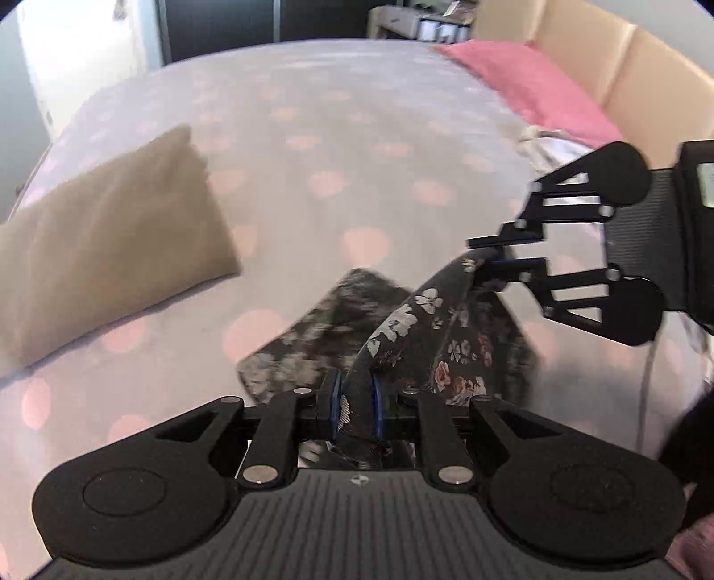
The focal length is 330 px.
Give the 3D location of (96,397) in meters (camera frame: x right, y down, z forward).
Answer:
(-0.283, 0.107, 0.257)

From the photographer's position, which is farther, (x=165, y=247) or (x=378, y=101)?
(x=378, y=101)

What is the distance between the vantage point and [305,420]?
90mm

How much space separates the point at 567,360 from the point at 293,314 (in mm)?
320

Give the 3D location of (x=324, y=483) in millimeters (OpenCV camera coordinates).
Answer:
(-8, 38, 59)

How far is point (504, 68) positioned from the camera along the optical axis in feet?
2.606

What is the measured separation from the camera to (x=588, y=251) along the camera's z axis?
0.437m

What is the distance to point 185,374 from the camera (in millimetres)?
285

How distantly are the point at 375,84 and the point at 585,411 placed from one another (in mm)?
790

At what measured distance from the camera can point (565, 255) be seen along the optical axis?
426 millimetres

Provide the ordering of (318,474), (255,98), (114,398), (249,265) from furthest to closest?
(255,98) > (249,265) > (114,398) > (318,474)

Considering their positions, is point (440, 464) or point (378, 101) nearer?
point (440, 464)

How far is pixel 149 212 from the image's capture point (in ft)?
1.065

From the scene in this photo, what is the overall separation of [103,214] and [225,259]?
0.616ft

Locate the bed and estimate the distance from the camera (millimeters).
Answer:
(313, 134), 533 millimeters

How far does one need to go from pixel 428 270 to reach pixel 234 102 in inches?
22.78

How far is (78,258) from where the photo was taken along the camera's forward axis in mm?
288

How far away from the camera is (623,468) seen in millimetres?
49
